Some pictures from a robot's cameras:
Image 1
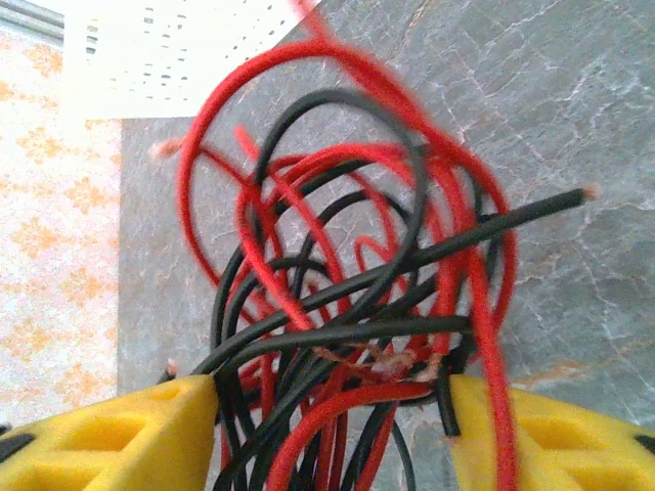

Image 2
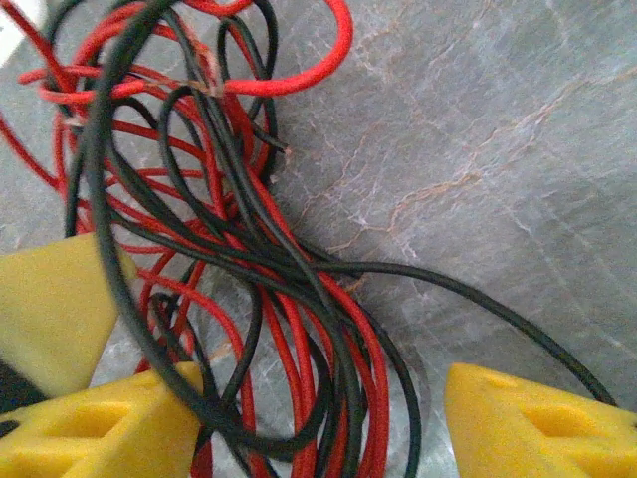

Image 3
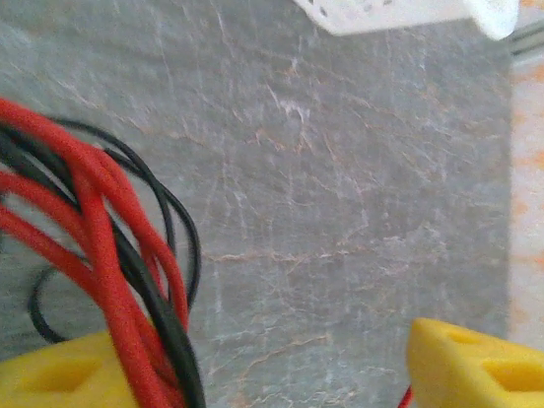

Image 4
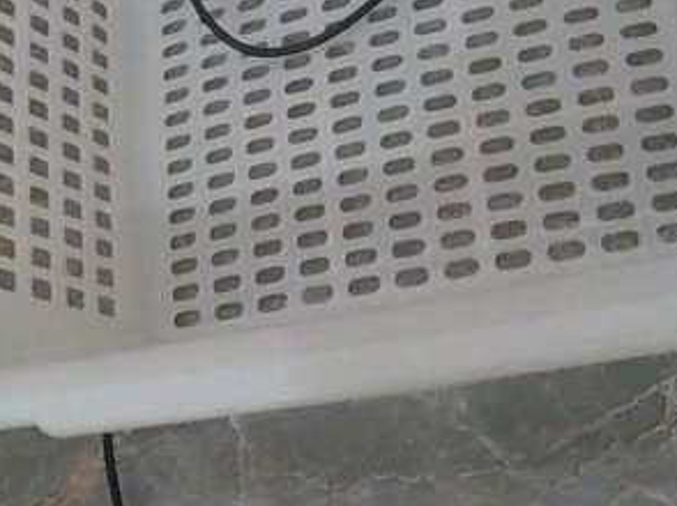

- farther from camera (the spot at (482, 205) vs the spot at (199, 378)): the spot at (482, 205)
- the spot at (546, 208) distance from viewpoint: 28.0 cm
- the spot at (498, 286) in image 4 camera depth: 27.7 cm
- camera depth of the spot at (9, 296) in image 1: 53.7 cm
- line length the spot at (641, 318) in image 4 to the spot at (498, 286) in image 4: 11.0 cm
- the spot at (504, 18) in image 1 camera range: 15.3 cm
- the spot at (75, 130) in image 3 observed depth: 15.5 cm
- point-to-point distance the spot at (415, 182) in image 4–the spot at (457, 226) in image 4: 2.1 cm
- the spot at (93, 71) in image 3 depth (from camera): 16.1 cm
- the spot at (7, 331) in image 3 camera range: 13.6 cm
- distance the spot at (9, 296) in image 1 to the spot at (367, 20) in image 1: 59.2 cm
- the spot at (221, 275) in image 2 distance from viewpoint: 16.1 cm
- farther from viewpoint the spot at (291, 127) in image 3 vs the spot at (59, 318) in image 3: the spot at (291, 127) in image 3
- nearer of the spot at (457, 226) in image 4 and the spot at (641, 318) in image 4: the spot at (641, 318) in image 4
